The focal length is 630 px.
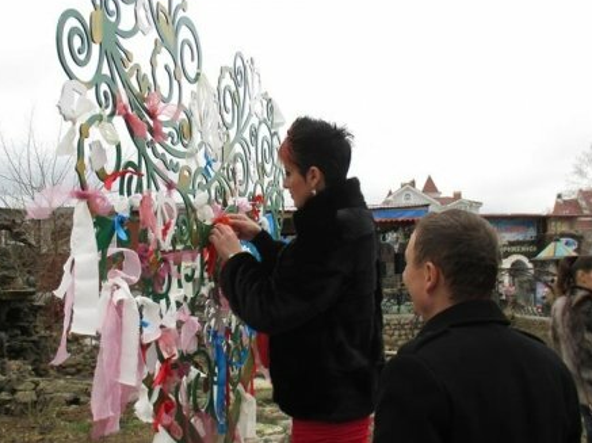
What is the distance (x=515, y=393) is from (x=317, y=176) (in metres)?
0.97

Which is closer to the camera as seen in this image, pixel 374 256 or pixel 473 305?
pixel 473 305

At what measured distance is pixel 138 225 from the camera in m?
1.84

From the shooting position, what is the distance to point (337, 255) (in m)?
1.83

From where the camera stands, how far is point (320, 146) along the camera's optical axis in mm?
1970

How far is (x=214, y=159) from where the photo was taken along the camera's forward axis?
7.67ft

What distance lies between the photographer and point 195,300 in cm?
209

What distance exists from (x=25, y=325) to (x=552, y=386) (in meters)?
9.19

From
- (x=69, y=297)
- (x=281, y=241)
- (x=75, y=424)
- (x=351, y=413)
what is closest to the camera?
(x=69, y=297)

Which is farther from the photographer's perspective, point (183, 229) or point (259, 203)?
point (259, 203)

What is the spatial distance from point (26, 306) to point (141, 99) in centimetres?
814

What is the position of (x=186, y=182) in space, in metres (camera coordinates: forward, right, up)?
(2.07, -0.36, 0.13)

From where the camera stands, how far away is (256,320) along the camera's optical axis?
69.2 inches

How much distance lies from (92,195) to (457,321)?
96 cm

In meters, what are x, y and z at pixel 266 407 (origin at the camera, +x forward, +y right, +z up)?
(6.86, -0.33, -2.03)

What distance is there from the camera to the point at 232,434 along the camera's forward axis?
7.59 feet

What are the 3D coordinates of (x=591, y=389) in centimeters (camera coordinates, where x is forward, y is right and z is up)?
(320, 147, -84)

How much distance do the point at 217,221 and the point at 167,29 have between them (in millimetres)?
656

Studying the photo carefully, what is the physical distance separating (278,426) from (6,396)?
2801mm

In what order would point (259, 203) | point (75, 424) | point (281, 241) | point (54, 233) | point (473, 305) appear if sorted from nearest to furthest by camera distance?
1. point (473, 305)
2. point (281, 241)
3. point (259, 203)
4. point (75, 424)
5. point (54, 233)

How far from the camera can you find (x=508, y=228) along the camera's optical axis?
24322 mm

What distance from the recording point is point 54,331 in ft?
30.2
